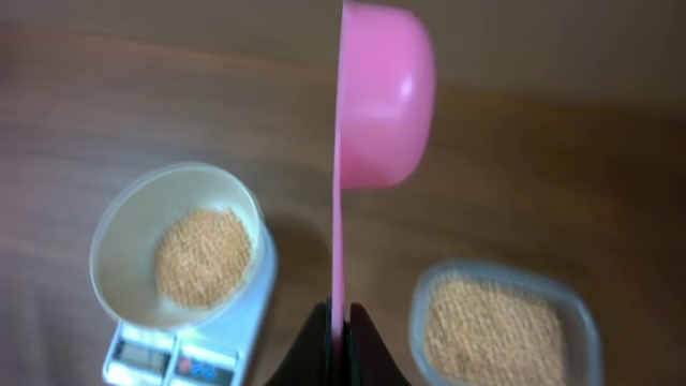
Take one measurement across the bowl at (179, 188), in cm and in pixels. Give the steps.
Physical size ≈ 16.6 cm
Edge pixels: (176, 164), (176, 328)
Size in pixels = 328 − 164 = 164 px
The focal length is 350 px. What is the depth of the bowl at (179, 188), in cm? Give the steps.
Distance = focal length × physical size / size in pixels = 350 × 16.6 / 164 = 35.4 cm
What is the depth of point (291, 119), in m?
0.515
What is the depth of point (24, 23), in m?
0.641
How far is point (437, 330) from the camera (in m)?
0.325
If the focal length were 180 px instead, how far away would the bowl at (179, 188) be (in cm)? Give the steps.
Distance = focal length × physical size / size in pixels = 180 × 16.6 / 164 = 18.2 cm
